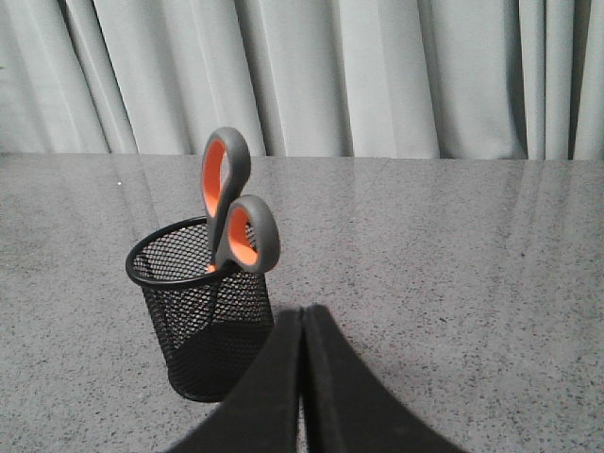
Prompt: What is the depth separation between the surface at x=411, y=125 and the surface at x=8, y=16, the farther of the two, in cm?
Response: 19.2cm

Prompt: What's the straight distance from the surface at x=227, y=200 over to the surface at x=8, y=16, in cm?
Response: 88.1cm

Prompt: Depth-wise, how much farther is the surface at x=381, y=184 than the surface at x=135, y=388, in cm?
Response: 27.9cm

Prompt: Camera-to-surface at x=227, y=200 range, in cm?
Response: 24.4cm

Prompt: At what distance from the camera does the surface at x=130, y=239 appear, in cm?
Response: 54.8cm

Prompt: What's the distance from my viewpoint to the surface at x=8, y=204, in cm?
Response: 71.3cm

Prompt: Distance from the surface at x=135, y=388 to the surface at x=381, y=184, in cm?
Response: 39.0cm

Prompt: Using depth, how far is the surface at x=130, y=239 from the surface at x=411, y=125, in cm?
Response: 41.2cm

